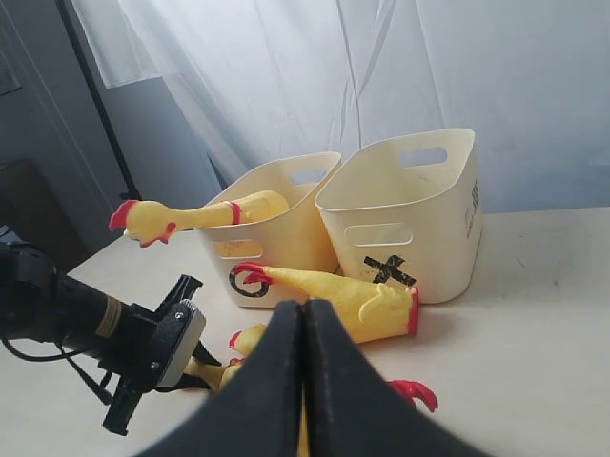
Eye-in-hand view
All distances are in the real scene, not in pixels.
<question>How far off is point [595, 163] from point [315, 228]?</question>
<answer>0.461 meters</answer>
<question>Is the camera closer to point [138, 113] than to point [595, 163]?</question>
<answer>no</answer>
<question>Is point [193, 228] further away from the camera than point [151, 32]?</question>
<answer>no</answer>
